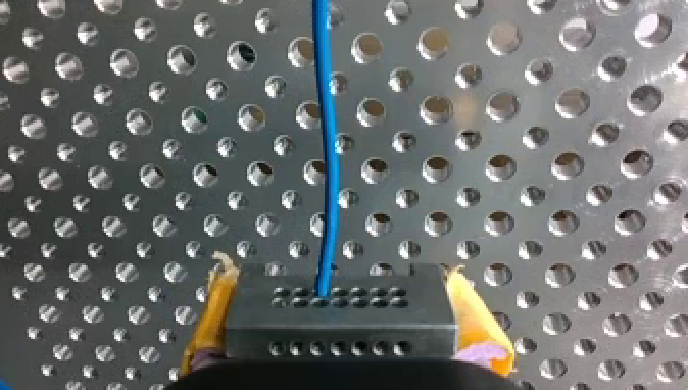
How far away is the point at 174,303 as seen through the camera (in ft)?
0.79

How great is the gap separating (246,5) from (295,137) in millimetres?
44

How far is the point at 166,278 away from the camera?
0.775 feet

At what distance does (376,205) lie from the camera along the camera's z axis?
8.32 inches

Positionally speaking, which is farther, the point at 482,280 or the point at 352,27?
the point at 482,280

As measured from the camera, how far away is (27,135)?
0.22m

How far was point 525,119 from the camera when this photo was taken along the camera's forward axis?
0.19 metres

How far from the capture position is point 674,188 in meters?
0.20

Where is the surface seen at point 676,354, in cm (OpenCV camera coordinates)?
(11.7, 5.6, 22.0)

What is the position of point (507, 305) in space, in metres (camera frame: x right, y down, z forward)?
(0.058, 0.040, 0.221)

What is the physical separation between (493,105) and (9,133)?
0.17 meters

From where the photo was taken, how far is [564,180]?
19.9 centimetres

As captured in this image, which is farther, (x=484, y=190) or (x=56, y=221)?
(x=56, y=221)

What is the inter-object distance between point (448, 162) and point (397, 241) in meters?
0.03

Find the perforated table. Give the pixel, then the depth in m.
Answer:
(556, 154), 0.195 m

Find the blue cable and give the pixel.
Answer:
(327, 123)

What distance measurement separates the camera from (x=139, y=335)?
0.25 meters

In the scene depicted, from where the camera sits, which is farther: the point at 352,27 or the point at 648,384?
the point at 648,384

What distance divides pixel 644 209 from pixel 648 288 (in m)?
0.03

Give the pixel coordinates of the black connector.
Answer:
[339, 327]
